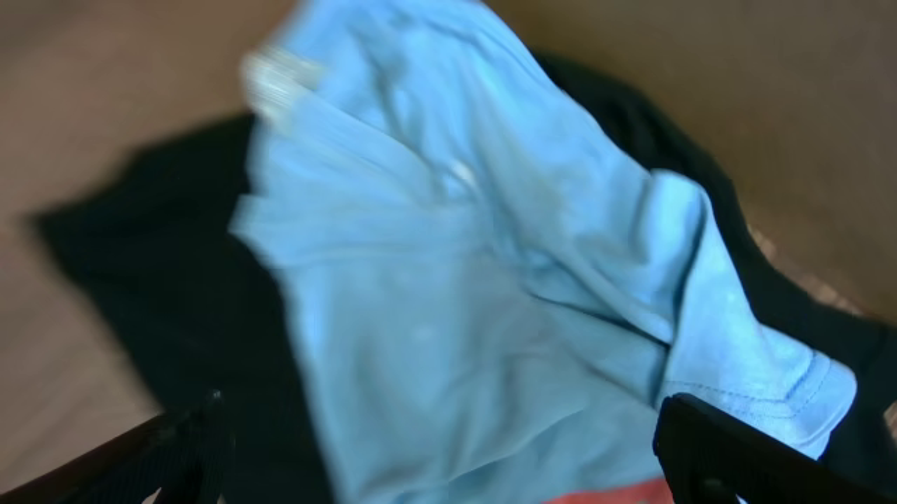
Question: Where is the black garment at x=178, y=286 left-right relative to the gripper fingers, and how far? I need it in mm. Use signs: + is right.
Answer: -125

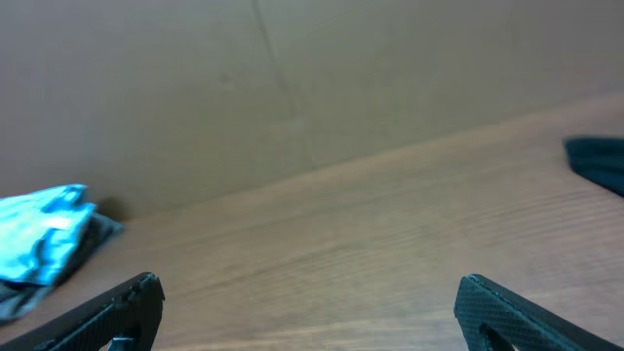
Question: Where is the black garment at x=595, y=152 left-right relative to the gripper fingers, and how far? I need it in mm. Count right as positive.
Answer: +338

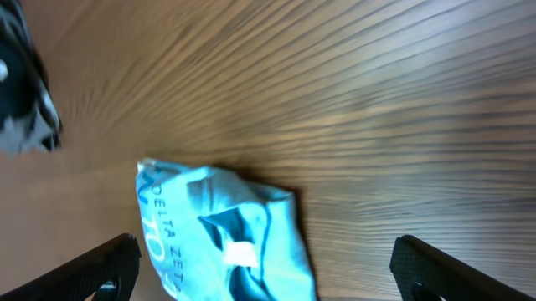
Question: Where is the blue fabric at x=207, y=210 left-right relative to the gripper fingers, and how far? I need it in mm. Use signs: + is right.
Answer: -52

